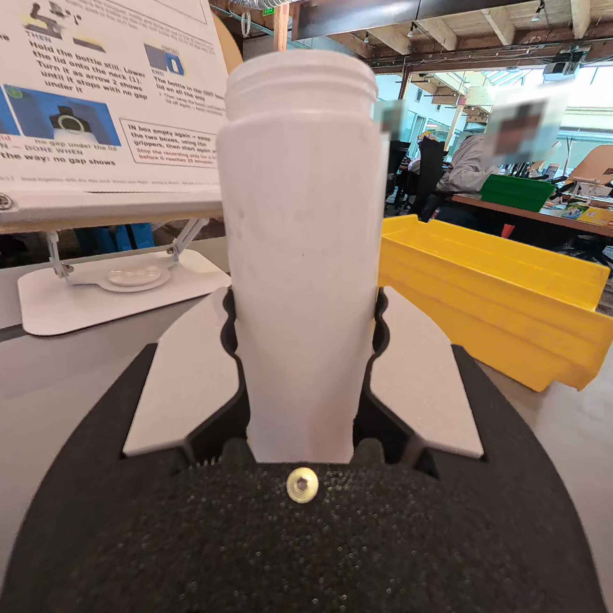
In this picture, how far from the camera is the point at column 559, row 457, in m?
approx. 0.211m
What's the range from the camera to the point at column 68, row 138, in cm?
approx. 20.9cm
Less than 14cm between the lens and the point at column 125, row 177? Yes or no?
no
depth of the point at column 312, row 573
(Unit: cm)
approx. 3.9cm
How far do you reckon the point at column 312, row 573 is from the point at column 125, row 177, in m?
approx. 0.299m
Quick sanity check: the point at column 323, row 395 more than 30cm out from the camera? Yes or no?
no
